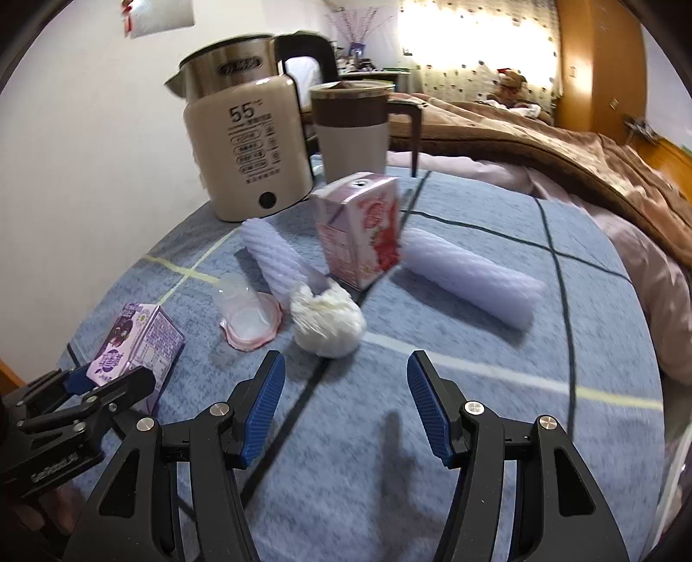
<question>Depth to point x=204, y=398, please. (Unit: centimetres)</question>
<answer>Roughly 14.3 cm from the viewpoint.</answer>
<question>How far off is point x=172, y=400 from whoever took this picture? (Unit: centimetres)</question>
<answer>That's 14.0 cm.</answer>
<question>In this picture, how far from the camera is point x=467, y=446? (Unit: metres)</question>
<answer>Roughly 0.064 m.</answer>
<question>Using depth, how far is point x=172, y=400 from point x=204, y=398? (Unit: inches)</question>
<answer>About 1.0 in, straight-line.</answer>
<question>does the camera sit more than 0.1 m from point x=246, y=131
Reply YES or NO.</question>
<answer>YES</answer>
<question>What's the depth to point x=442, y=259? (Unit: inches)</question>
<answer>Roughly 6.7 in from the viewpoint.</answer>
